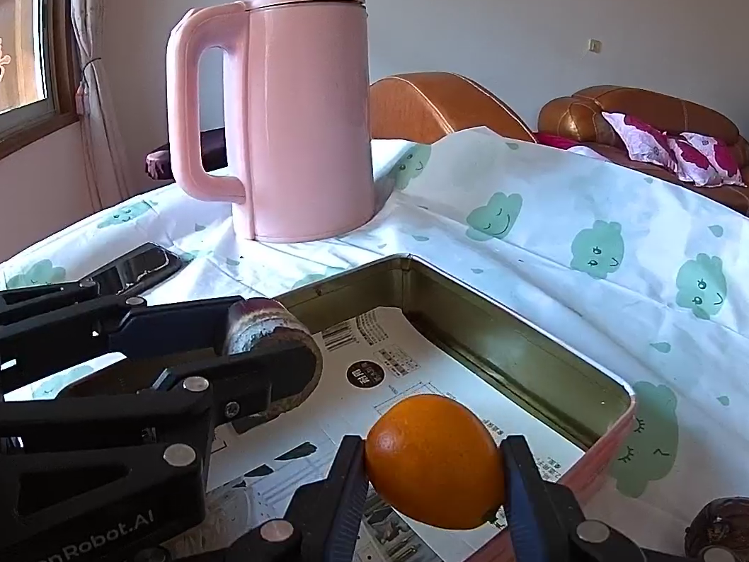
> Measuring each object's horizontal distance from the right edge of the image, which is farther, the pink kettle located at 296,51 or the orange located at 434,463?
the pink kettle
> Is the pink kettle located at 296,51's pixel column index in the image higher than the orange located at 434,463's?
no
> Suppose a sound pulse were emitted from the camera. Which would it hit later, the orange located at 434,463 or the pink kettle located at 296,51?
the pink kettle
> Would the pink kettle located at 296,51 slide through a gap that the orange located at 434,463 only barely fits through?
no
> If held right in front of the wrist camera, which would block more of the view, the orange located at 434,463 or the pink kettle located at 296,51?
the pink kettle
